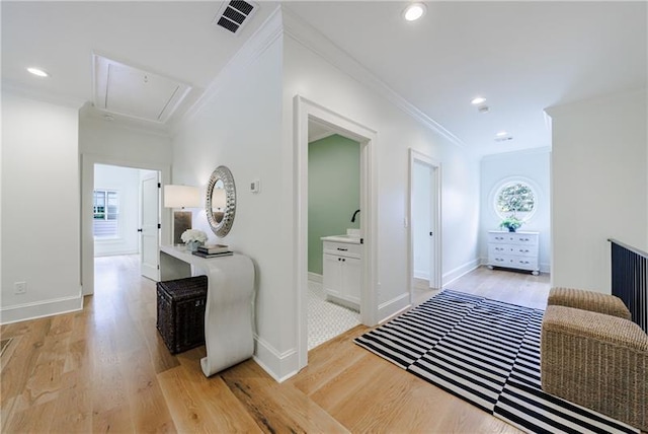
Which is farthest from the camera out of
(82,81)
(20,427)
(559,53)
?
(82,81)

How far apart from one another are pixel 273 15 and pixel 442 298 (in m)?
3.83

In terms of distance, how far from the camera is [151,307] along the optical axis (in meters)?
3.27

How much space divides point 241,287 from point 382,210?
1700 millimetres

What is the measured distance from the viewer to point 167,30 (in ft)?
6.62

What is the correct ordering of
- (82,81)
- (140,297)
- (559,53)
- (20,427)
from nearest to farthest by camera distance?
(20,427) → (559,53) → (82,81) → (140,297)

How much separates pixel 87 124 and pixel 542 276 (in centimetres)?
841

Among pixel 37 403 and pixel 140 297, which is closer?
pixel 37 403

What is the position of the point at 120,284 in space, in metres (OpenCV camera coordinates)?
(-3.55, 1.18, 4.39)

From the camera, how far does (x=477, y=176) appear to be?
5.91 metres

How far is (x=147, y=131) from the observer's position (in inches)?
169

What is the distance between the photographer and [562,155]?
3.30m

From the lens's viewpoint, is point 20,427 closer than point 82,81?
Yes

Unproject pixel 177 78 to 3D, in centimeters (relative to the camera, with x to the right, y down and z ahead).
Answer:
(-160, -151, 275)

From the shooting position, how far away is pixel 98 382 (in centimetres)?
181

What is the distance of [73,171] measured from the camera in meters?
3.21

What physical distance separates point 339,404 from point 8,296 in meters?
3.89

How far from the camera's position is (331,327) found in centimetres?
273

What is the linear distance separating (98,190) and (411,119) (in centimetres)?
906

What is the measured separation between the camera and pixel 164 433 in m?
1.39

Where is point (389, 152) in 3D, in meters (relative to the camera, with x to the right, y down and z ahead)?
(0.78, -0.77, 2.99)

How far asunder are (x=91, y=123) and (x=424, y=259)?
6.01 meters

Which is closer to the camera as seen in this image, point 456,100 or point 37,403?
point 37,403
